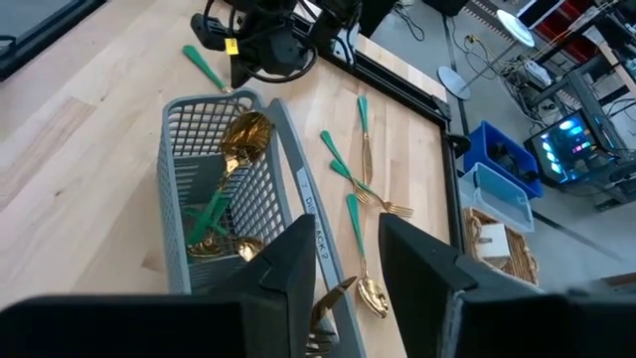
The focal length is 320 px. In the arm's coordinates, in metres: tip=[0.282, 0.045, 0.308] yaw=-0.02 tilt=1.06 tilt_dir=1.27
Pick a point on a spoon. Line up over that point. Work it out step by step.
Spoon: pixel (370, 289)
Spot straight below the gripper: (195, 353)
Offset right in the picture: about 0.219 m
Offset up in the picture: about 0.092 m
Picture right, in the arm's axes = (cos(yaw), sin(yaw)) = (cos(-0.02), sin(-0.02)) = (1.000, -0.020)
Picture up, in the arm's axes = (-sin(yaw), cos(yaw)) = (0.020, 1.000)
Move = offset right * picture right + offset up * picture up = 0.219 * (1.000, -0.020) + 0.092 * (0.020, 1.000) = (0.221, 0.088) m
Goal = tip + move = (0.282, 0.045) + (0.221, 0.088) = (0.503, 0.133) m
Length of the move = sqrt(0.221^2 + 0.088^2) = 0.238 m
Lined up already (within 0.02 m)? 0.238 >= 0.02, so no
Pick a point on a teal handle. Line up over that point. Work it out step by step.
Teal handle: pixel (352, 200)
Spot straight below the gripper: (195, 353)
Offset right in the picture: about 0.205 m
Offset up in the picture: about 0.242 m
Picture right, in the arm's axes = (cos(yaw), sin(yaw)) = (cos(-0.02), sin(-0.02)) = (1.000, -0.020)
Picture up, in the arm's axes = (-sin(yaw), cos(yaw)) = (0.020, 1.000)
Move = offset right * picture right + offset up * picture up = 0.205 * (1.000, -0.020) + 0.242 * (0.020, 1.000) = (0.210, 0.238) m
Goal = tip + move = (0.282, 0.045) + (0.210, 0.238) = (0.492, 0.283) m
Length of the move = sqrt(0.210^2 + 0.238^2) = 0.317 m
Lined up already (within 0.02 m)? 0.317 >= 0.02, so no
